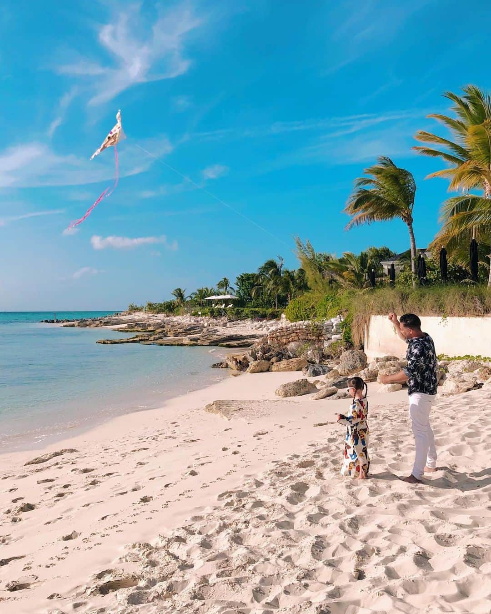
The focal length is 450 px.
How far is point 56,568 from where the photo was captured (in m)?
3.43

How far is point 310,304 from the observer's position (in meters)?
22.6

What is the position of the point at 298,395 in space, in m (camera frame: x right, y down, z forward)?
(1.26, 2.13, 10.88)

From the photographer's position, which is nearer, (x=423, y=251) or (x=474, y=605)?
(x=474, y=605)

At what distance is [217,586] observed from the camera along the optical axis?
9.29 ft

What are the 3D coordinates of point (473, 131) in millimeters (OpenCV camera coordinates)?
(6998, -5383, 13859)

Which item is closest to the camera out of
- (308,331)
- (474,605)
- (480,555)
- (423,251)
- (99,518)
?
(474,605)

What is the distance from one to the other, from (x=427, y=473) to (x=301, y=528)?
172cm

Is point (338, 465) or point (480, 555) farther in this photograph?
point (338, 465)

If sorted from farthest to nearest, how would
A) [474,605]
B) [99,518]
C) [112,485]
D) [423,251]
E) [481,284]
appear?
[423,251] > [481,284] > [112,485] > [99,518] > [474,605]

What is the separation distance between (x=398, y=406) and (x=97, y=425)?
619 cm

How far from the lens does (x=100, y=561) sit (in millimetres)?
3410

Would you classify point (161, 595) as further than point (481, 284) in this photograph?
No

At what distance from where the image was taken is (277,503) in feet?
13.4

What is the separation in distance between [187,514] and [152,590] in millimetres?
1279

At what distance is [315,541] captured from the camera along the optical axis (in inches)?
130

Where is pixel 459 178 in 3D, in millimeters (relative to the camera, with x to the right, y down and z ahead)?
(7232, -4327, 15297)

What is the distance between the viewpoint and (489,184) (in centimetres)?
1476

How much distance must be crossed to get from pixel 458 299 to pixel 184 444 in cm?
850

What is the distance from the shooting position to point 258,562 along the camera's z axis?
3094mm

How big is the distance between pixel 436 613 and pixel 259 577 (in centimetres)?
106

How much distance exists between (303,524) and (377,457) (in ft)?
6.08

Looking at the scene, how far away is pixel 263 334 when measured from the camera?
35375mm
